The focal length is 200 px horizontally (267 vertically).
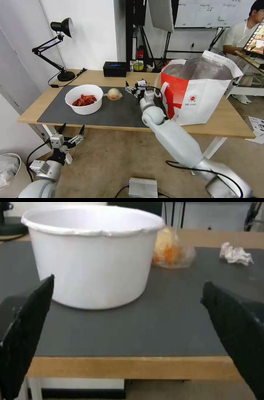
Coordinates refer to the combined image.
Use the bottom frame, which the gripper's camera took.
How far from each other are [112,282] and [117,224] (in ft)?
0.59

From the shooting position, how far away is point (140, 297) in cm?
32.5

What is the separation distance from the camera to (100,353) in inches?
8.82

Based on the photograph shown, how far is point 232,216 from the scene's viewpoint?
3.04 m

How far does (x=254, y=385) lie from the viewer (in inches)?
3.69

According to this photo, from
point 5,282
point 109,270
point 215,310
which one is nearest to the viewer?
point 215,310

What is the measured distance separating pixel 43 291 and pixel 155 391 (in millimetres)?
1209

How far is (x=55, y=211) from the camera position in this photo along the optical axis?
14.67 inches

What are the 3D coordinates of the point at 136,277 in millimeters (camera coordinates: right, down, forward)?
(6, -27, 289)

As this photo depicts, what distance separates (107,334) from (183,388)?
1146mm

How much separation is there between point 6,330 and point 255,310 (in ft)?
0.37

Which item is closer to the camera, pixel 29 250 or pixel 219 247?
pixel 29 250

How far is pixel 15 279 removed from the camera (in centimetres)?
32.8

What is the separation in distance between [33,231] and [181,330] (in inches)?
8.88

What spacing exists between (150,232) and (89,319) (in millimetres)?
124

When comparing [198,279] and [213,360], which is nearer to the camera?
[213,360]

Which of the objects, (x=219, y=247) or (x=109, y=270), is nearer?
(x=109, y=270)

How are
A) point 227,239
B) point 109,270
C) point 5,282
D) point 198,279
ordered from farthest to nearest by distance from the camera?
point 227,239, point 198,279, point 5,282, point 109,270

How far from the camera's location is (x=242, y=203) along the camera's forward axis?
9.791ft

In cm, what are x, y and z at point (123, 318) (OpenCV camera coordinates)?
(-1.3, 1.8, 27.6)

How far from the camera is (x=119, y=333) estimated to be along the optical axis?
0.830 ft

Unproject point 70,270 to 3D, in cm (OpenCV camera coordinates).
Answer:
(-8.1, -3.1, 24.8)

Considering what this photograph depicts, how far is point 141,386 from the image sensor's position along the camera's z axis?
1239 mm
